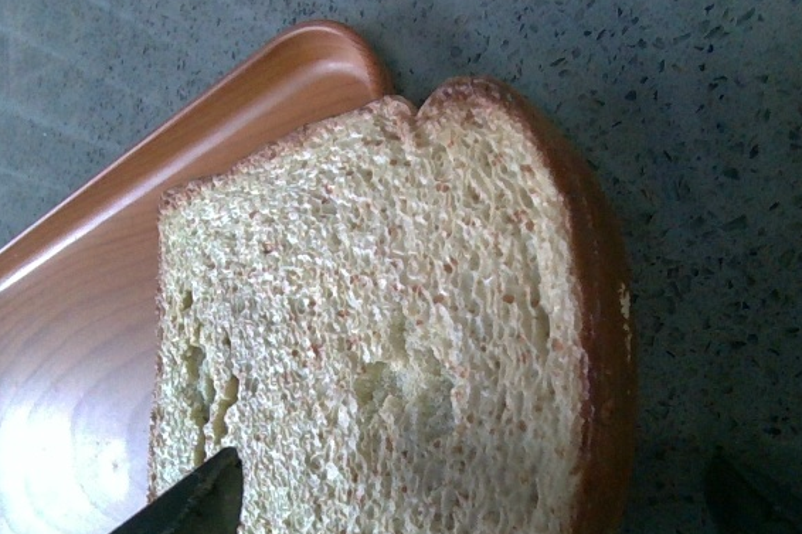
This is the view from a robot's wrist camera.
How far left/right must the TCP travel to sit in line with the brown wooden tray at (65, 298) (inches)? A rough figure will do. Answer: 6 in to the left, more or less.
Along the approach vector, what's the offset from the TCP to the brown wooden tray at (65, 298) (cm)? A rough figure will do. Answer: Roughly 14 cm.
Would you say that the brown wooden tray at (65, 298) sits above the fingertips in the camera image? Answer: Yes.
